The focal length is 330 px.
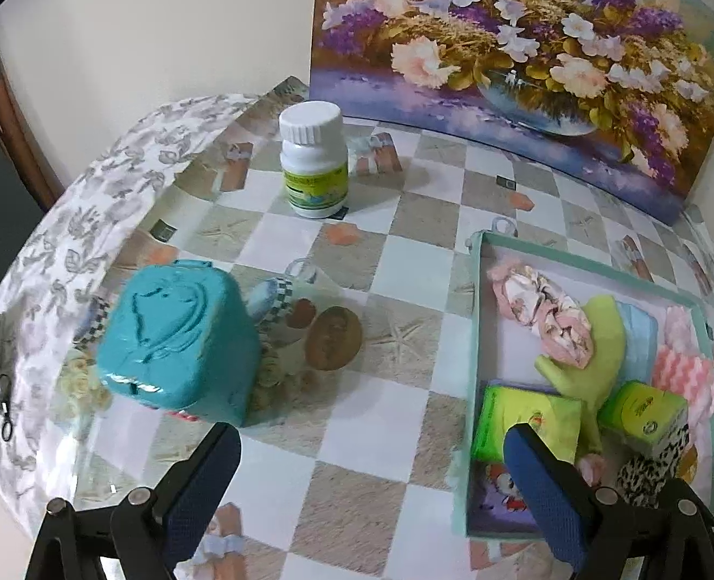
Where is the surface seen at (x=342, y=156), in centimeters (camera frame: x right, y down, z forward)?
(-1.3, -11.5, 27.1)

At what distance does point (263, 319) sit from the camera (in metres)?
0.25

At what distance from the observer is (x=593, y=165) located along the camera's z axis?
35.8 cm

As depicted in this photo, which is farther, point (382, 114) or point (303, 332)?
point (382, 114)

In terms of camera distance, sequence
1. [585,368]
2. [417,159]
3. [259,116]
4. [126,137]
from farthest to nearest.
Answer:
[126,137], [259,116], [417,159], [585,368]

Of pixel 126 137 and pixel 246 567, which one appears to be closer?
pixel 246 567

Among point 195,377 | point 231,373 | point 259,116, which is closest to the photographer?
point 195,377

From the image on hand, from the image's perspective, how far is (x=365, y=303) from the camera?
261mm

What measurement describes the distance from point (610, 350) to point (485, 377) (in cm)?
10.1

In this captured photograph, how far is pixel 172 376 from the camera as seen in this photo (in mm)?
138

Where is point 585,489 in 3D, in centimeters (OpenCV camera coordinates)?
(6.0, 5.0, 6.0)

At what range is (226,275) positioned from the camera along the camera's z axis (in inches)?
6.74

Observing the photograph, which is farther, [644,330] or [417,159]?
[417,159]

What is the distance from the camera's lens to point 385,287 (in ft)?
0.89

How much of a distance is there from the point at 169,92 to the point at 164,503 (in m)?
0.77

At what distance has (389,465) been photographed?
0.631 ft

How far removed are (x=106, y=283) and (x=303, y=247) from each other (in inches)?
7.61

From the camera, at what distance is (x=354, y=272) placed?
10.93 inches

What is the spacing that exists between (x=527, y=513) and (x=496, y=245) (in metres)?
0.21

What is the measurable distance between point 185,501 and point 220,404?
10.6cm

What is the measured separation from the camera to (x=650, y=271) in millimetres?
287

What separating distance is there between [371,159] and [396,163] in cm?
3.0

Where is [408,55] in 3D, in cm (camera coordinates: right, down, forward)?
(6.2, -31.0, 35.1)
